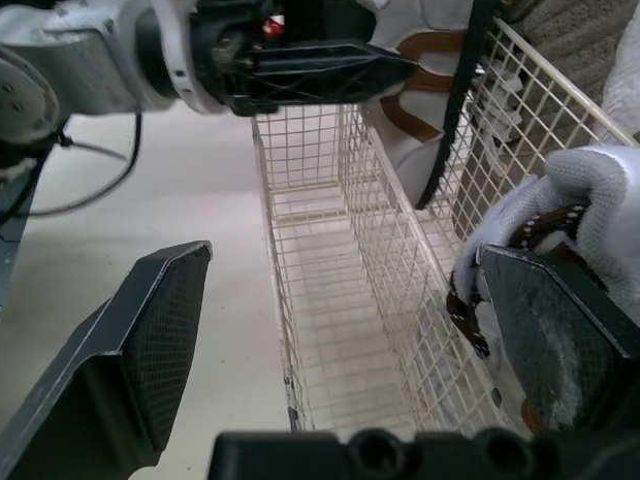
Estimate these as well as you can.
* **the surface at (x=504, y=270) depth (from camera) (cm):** 9.3
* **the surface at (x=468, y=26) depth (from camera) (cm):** 16.4
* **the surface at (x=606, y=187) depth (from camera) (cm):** 8.5
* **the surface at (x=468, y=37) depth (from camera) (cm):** 16.7
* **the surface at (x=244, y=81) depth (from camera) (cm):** 16.4
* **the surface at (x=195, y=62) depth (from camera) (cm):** 16.7
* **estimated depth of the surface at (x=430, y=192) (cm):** 27.1
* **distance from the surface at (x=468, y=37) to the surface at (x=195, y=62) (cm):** 11.4
